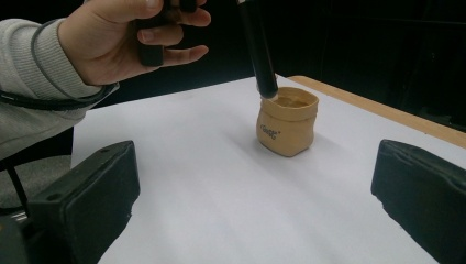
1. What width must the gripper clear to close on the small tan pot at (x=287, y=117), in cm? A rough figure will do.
My estimate is 7 cm.
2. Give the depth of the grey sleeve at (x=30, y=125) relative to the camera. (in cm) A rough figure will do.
The grey sleeve at (x=30, y=125) sits about 26 cm away.
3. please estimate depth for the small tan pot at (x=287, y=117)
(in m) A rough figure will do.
Looks like 0.31 m.
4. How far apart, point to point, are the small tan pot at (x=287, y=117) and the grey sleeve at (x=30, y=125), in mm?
Somewhere around 295 mm.
